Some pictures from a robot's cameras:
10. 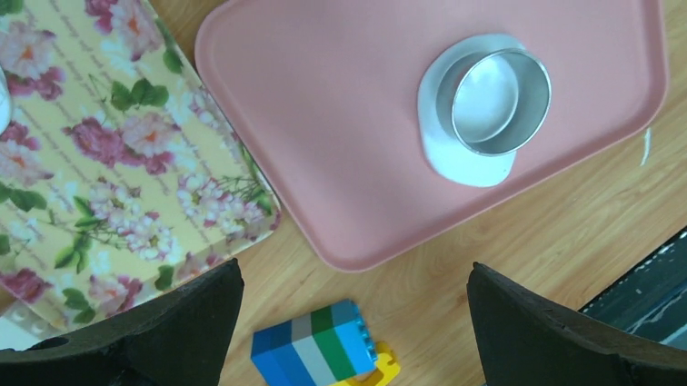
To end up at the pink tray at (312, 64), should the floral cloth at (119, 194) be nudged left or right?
right
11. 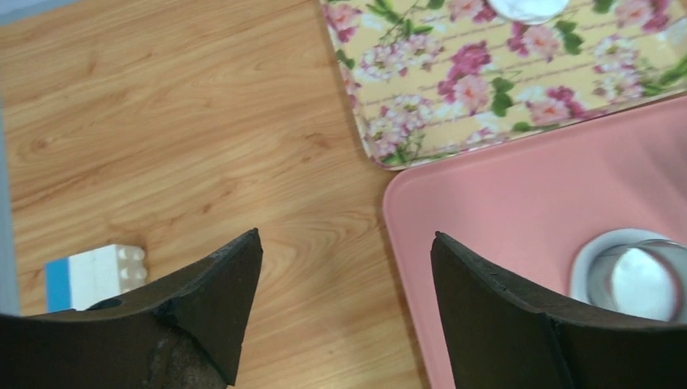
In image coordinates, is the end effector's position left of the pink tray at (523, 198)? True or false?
true
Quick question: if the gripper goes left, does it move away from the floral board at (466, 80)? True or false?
true
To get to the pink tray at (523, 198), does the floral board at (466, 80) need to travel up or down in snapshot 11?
down
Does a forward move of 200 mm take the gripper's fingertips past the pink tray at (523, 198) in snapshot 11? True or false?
true
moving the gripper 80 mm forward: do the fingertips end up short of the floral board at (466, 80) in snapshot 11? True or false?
true
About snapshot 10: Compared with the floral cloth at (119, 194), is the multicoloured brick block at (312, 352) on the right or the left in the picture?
right
